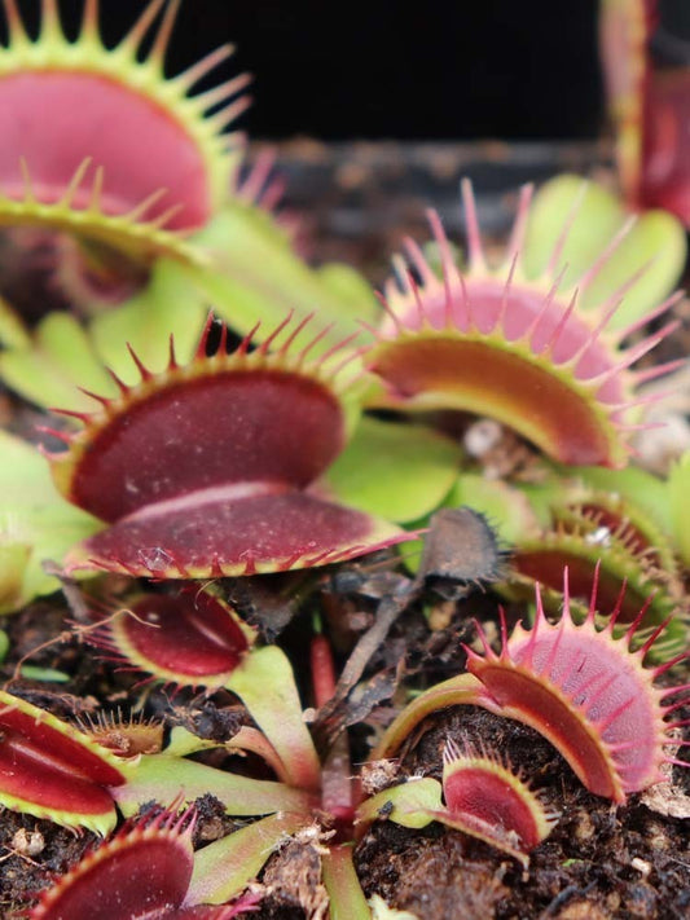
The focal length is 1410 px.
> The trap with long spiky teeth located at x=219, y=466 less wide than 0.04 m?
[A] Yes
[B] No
[A]
